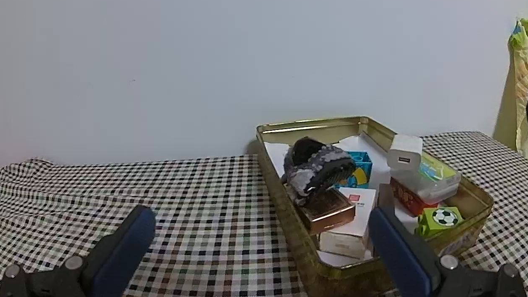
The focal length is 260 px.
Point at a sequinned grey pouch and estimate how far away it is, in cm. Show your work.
Position in the image: (316, 166)
Endpoints: (300, 139), (328, 188)
Apparent size = √((328 - 300)² + (188 - 139)²) = 56 px
Real size ≈ 5.1 cm
Distance from the camera = focal length · real size / apparent size = 260 · 5.1 / 56 = 23.7 cm
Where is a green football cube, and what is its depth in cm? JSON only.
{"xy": [439, 219], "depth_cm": 18.6}
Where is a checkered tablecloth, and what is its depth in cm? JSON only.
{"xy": [192, 224], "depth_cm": 26.5}
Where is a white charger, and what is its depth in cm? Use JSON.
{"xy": [405, 154], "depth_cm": 24.6}
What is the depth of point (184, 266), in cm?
20.7
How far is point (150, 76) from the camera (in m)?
0.387
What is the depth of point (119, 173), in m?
0.371
